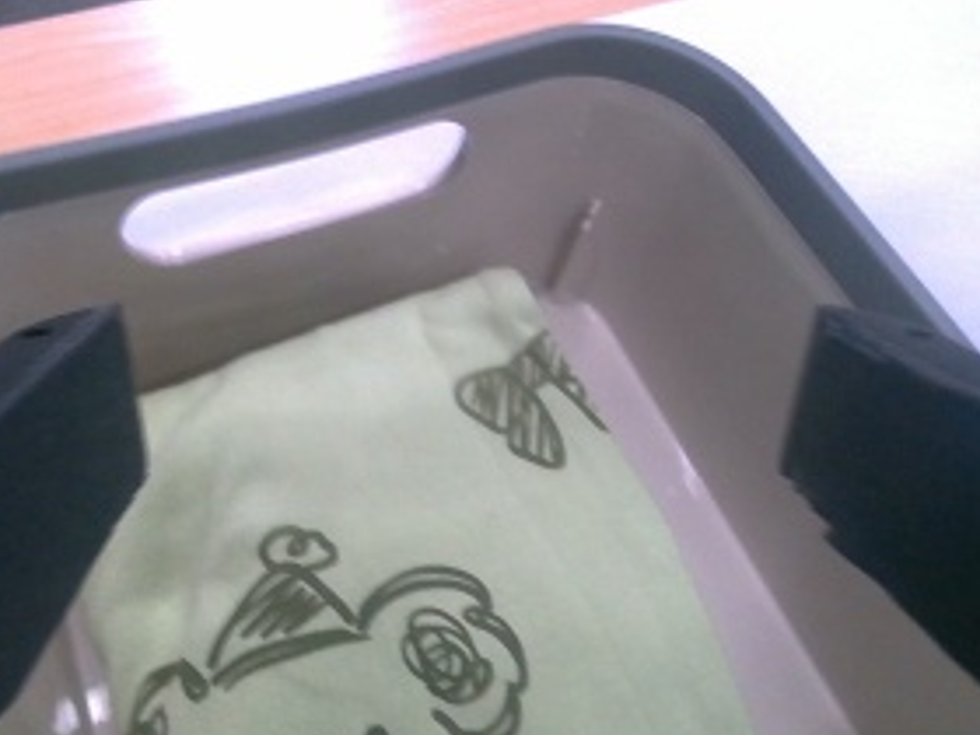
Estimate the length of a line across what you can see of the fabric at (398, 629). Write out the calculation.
Physical size: about 12.5 cm
Edges: (120, 723), (671, 539)
Size in pixels = sqrt((671 - 120)^2 + (723 - 539)^2) = 581 px
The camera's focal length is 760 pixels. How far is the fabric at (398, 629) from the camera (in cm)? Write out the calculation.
Depth = focal length * physical size / size in pixels = 760 * 12.5 / 581 = 16.4 cm
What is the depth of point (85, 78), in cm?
30.7
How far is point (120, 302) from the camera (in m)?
0.18
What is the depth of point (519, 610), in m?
0.16
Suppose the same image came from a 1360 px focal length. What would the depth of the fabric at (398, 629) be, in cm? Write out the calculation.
Depth = focal length * physical size / size in pixels = 1360 * 12.5 / 581 = 29.3 cm
